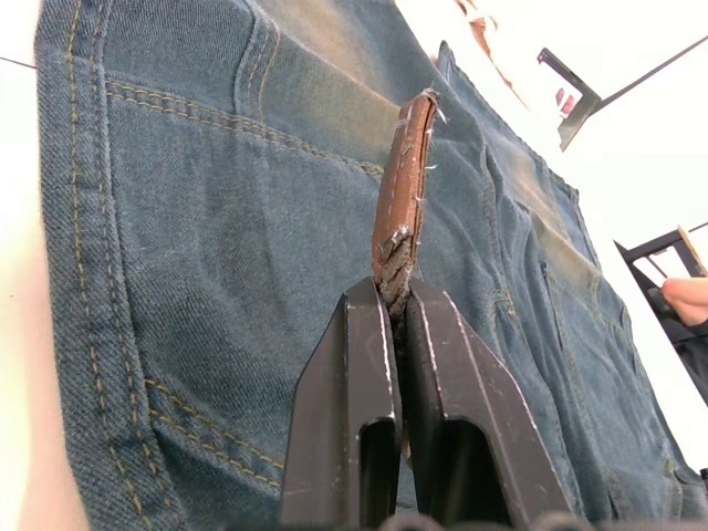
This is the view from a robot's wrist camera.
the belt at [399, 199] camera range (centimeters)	9
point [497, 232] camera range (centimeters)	31
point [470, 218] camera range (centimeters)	29
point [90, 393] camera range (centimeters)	10
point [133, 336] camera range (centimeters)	11
